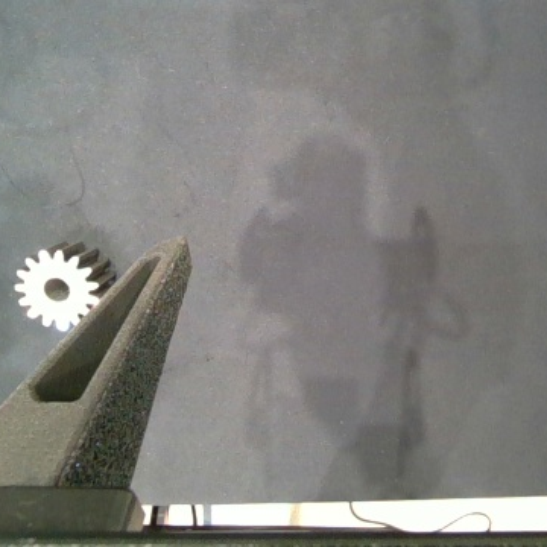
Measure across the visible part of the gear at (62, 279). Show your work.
Actual size ≈ 5.5 cm
Edge pixels: (27, 314), (93, 249)
Apparent size = √((93 - 27)² + (314 - 249)²) = 93 px
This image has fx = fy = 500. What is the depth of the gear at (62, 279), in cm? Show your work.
Distance = focal length × actual size / apparent size = 500 × 5.5 / 93 = 29.6 cm
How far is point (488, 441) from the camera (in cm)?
37.9
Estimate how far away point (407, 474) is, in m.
0.382
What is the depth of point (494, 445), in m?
0.380
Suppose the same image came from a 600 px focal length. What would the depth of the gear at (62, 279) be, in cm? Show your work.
Distance = focal length × actual size / apparent size = 600 × 5.5 / 93 = 35.5 cm
